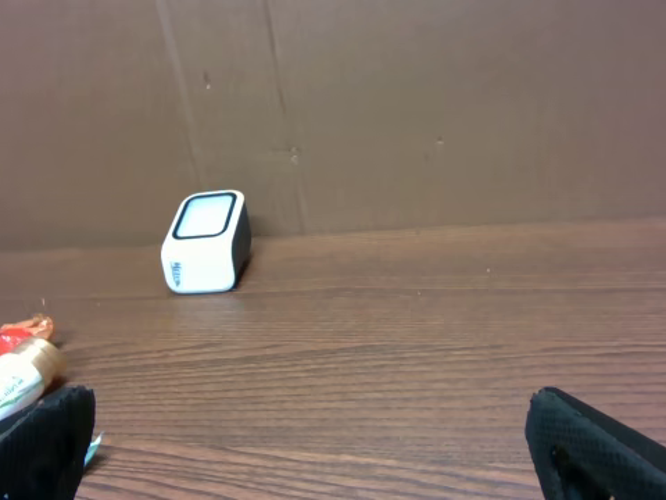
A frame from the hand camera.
Along the camera's viewing axis, the scanner at (208,243) is 51.7 centimeters out.
The Euclidean distance from the scanner at (208,243) to the spot at (658,228) measures 52.3 centimeters.
Between the spot at (647,199) and the spot at (625,252), the distance is 11.0 centimeters.
